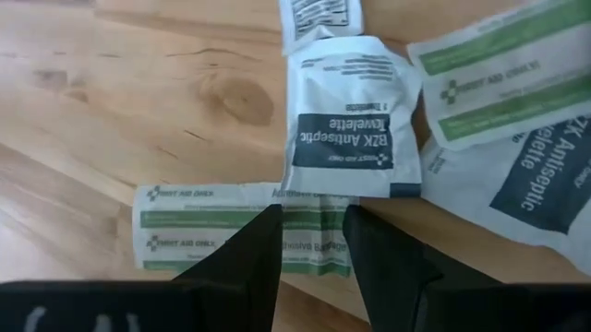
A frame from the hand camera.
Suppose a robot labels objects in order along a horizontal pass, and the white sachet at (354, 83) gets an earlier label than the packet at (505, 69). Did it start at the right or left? Left.
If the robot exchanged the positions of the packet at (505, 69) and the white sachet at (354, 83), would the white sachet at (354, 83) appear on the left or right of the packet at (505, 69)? Right.
